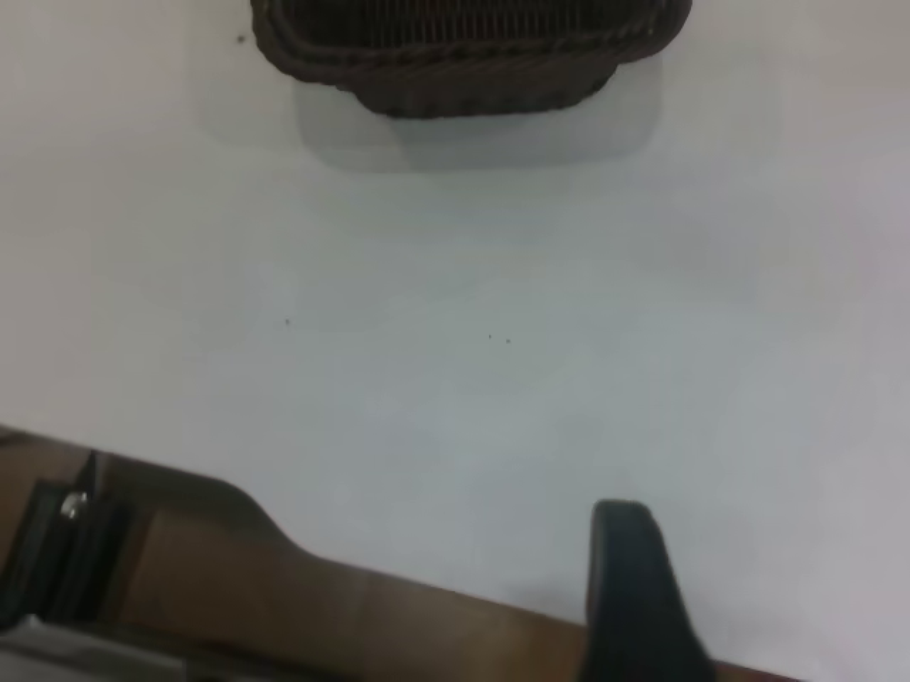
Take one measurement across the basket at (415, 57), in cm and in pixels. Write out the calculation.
Real size ~ 16.4 cm
Opposite edges: (268, 58), (639, 58)
Apparent size = 639 - 268 = 371 px
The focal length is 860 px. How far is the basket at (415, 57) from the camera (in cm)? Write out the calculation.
Depth = focal length * real size / apparent size = 860 * 16.4 / 371 = 38.0 cm
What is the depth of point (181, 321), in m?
0.46
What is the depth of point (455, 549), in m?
0.43
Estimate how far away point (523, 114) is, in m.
0.48
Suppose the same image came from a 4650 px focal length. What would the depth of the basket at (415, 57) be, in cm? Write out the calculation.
Depth = focal length * real size / apparent size = 4650 * 16.4 / 371 = 205.6 cm
